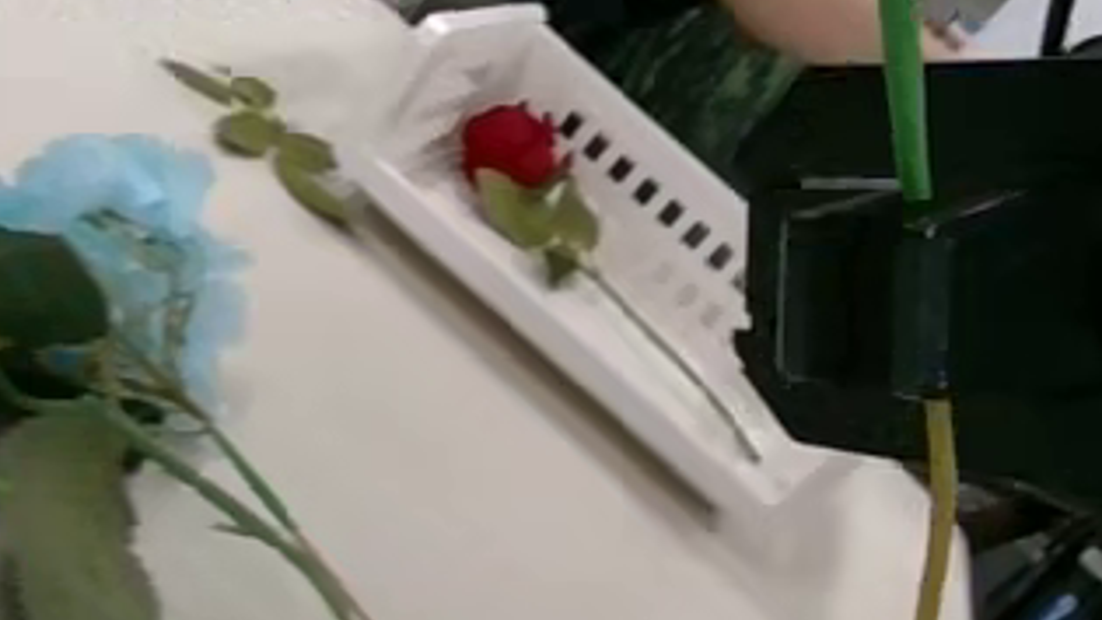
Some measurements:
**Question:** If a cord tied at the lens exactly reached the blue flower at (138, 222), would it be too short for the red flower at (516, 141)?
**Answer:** Yes.

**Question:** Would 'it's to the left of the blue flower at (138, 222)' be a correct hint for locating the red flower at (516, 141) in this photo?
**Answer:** No.

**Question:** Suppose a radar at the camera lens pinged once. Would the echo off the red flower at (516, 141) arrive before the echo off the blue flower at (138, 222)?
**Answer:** No.

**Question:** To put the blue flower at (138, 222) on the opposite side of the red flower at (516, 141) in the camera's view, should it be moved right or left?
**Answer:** Right.

